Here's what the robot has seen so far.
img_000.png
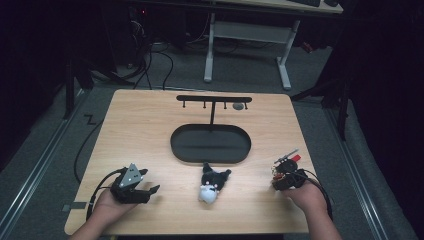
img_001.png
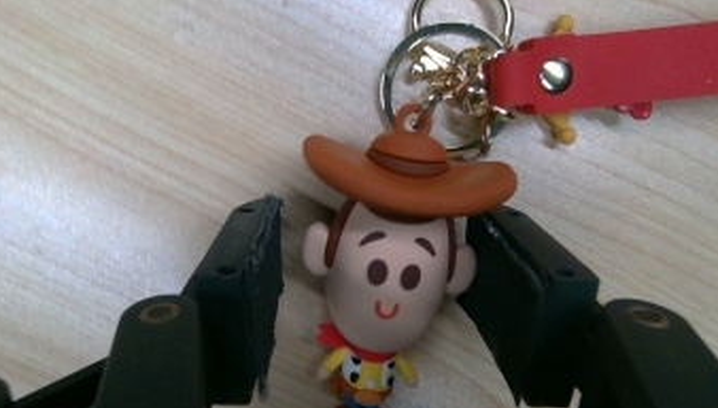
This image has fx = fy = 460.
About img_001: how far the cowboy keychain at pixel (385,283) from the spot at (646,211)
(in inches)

3.2

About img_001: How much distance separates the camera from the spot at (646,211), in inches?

4.8

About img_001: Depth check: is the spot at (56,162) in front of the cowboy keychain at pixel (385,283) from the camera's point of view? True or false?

False.

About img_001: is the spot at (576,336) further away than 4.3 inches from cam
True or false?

False.

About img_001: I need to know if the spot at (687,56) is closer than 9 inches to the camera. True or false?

True.

